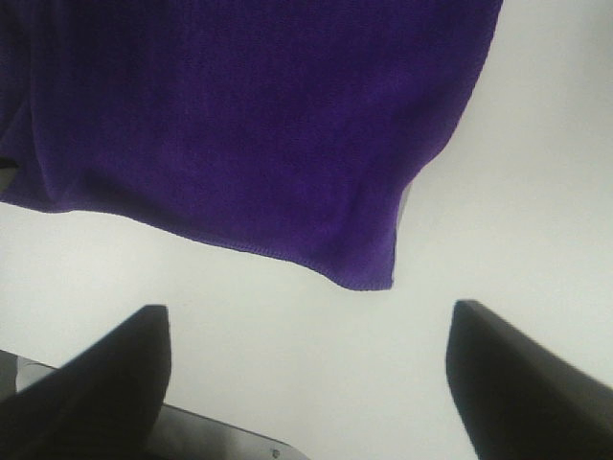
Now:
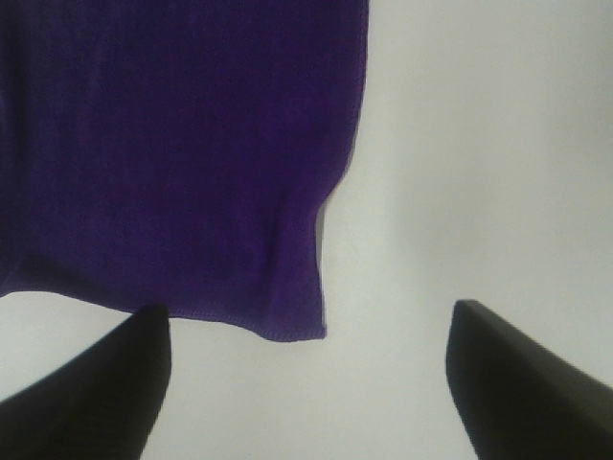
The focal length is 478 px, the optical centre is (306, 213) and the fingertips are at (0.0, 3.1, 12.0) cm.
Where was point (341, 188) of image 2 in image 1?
[434, 162]
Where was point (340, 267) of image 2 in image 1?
[417, 229]
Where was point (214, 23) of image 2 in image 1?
out of view
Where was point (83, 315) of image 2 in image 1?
[153, 236]
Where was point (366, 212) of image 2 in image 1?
[455, 188]
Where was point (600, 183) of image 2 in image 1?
out of view
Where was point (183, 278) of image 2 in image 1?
[257, 218]
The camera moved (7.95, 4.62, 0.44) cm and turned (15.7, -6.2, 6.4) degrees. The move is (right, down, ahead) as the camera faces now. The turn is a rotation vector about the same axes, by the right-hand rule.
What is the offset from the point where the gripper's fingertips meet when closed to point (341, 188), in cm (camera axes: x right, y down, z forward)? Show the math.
Same point in image 1: (434, 162)
Lens distortion: small
Without the rotation = (434, 162) rotated by (-15.7, 6.2, -6.4) degrees = (493, 277)
Parallax in x = 493 - 341 = 152 px
Pixels from centre = 493 - 306 = 187 px
Depth = (focal length × move right - pixels from centre × move ahead) / parallax = (478 × 7.95 - 187 × 0.44) / 152 = (3800.1 - 82.28) / 152 = 3717.82 / 152 = 24.5 cm
Right of the camera = (x - centre x) × depth / focal length = (341 - 306) × 24.5 / 478 = 1.8 cm
Down from the camera = (y - centre y) × depth / focal length = (188 - 213) × 24.5 / 478 = -1.3 cm
From the fingertips = (right, down, depth) - fingertips = (1.8, -1.3, 24.5) - (0.0, 3.1, 12.0) = (1.8, -4.4, 12.5) cm
Between the fingers? no
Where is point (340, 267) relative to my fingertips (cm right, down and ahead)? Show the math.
Same point in image 1: (417, 229)
Lens distortion: small
Without the rotation = (417, 229) rotated by (-15.7, 6.2, -6.4) degrees = (489, 351)
Parallax in x = 489 - 340 = 149 px
Pixels from centre = 489 - 306 = 183 px
Depth = (focal length × move right - pixels from centre × move ahead) / parallax = (478 × 7.95 - 183 × 0.44) / 149 = (3800.1 - 80.52) / 149 = 3719.58 / 149 = 25.0 cm
Right of the camera = (x - centre x) × depth / focal length = (340 - 306) × 25.0 / 478 = 1.8 cm
Down from the camera = (y - centre y) × depth / focal length = (267 - 213) × 25.0 / 478 = 2.8 cm
From the fingertips = (right, down, depth) - fingertips = (1.8, 2.8, 25.0) - (0.0, 3.1, 12.0) = (1.8, -0.3, 13.0) cm
Between the fingers? no
